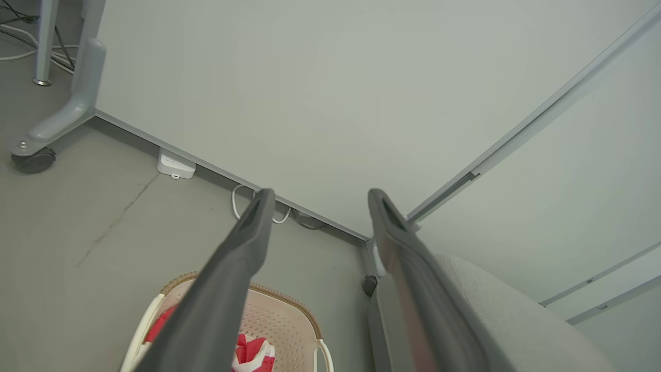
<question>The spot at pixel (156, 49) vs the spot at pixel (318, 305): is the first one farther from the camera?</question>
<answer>no</answer>
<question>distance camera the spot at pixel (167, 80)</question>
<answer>Looks like 566 mm.</answer>
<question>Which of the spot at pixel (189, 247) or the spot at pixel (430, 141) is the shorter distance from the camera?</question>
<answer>The spot at pixel (189, 247).</answer>
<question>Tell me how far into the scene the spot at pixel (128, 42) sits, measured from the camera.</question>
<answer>Approximately 513 mm.</answer>
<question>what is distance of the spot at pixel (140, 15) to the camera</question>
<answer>Around 486 mm.</answer>
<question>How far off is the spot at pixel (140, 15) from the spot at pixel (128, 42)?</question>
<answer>That's roughly 66 mm.</answer>
